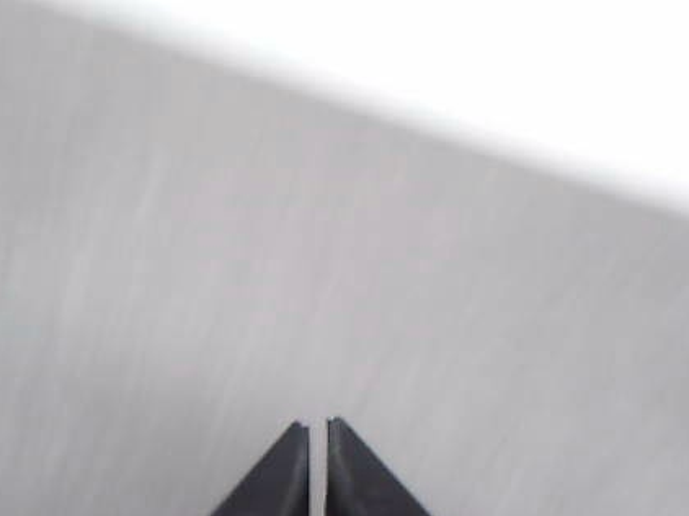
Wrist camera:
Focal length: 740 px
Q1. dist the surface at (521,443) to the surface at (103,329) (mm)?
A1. Roughly 266mm.

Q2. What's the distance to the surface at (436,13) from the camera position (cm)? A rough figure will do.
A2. I'd say 57cm.

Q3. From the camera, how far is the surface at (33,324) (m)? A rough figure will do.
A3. Its depth is about 0.43m.

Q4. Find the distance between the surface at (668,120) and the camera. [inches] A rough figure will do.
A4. Roughly 24in.

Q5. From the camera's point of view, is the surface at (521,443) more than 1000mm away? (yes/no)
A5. No

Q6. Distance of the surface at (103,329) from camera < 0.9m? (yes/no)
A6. Yes

